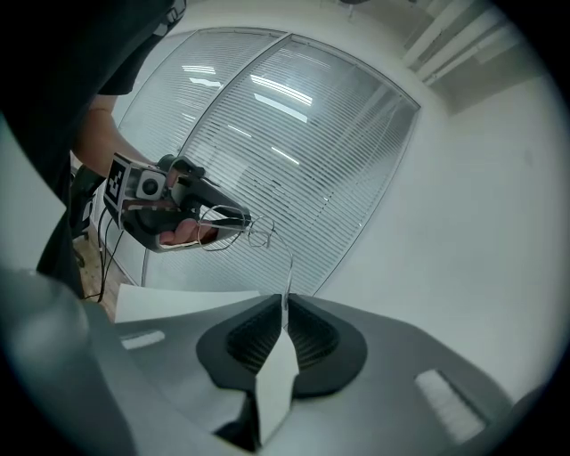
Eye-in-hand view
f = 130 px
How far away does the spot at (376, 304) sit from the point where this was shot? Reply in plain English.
The spot at (376, 304) is at a depth of 49 cm.
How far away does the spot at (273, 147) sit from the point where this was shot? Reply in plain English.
The spot at (273, 147) is at a depth of 62 cm.
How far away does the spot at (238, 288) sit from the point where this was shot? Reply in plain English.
The spot at (238, 288) is at a depth of 69 cm.
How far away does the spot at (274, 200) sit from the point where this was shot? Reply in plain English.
The spot at (274, 200) is at a depth of 65 cm.
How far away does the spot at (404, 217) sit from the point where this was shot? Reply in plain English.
The spot at (404, 217) is at a depth of 52 cm.
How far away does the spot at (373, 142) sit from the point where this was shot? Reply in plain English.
The spot at (373, 142) is at a depth of 59 cm.
